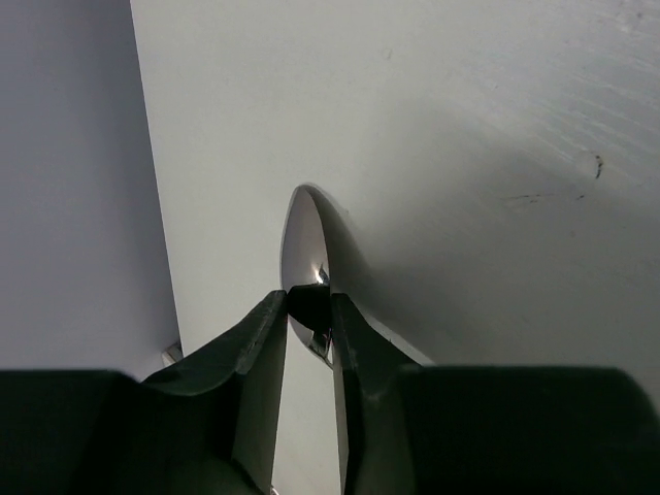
Relative to the camera, the point at (410, 118) sits at a depth of 10.0 cm.
The camera is separated from the point at (240, 106) by 15.0 cm.
From the viewpoint of this photo, the point at (477, 163) is 9.3 cm away.
